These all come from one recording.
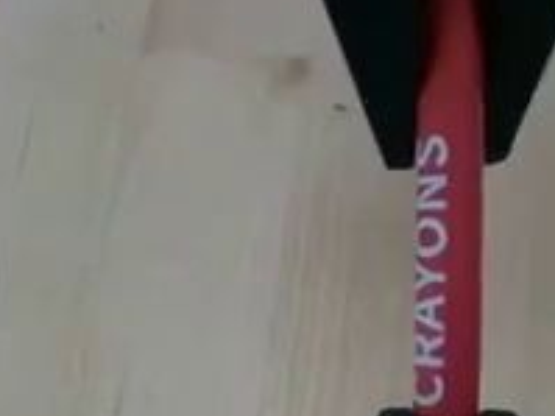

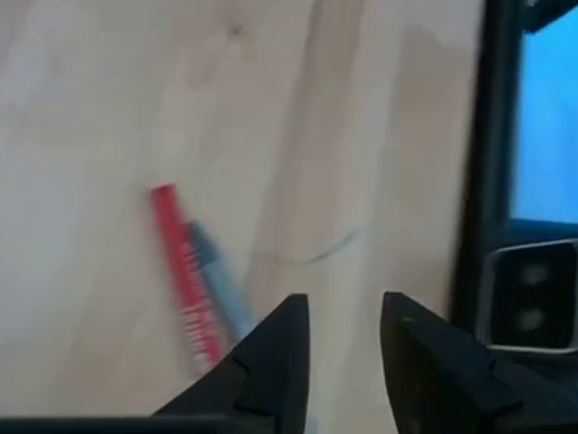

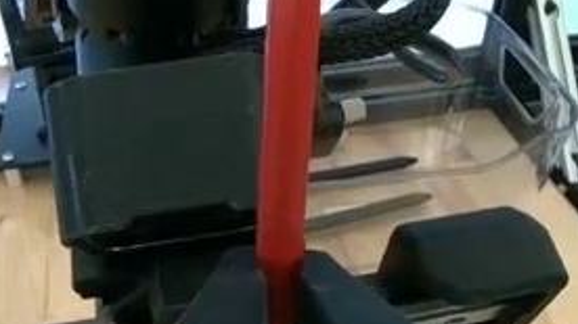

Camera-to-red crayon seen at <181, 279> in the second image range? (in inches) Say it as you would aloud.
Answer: six inches
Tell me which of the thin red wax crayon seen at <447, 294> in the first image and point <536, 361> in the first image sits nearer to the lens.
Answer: the thin red wax crayon seen at <447, 294> in the first image
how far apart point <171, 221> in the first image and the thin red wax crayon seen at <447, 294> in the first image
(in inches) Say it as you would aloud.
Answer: five inches
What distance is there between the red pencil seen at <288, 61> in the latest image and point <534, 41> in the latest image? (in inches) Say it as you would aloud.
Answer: twenty inches
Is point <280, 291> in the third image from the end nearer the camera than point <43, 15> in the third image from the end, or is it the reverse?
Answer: point <280, 291> in the third image from the end
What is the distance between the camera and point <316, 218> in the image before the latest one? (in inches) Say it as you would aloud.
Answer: seven inches
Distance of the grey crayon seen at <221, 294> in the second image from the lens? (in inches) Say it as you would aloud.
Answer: six inches
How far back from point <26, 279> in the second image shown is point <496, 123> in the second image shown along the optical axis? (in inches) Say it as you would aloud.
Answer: four inches
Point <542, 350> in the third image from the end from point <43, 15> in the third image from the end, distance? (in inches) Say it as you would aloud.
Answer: six inches
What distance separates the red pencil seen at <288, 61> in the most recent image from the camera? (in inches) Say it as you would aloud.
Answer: three inches
